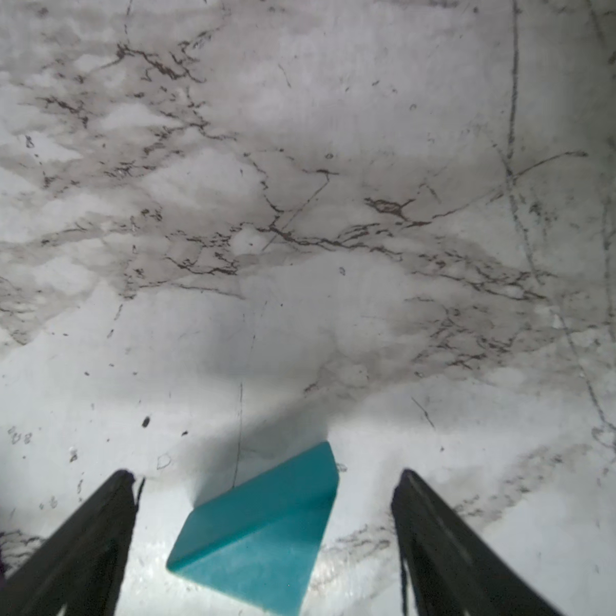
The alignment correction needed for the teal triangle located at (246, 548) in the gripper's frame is 7 millimeters to the left and 20 millimeters down.
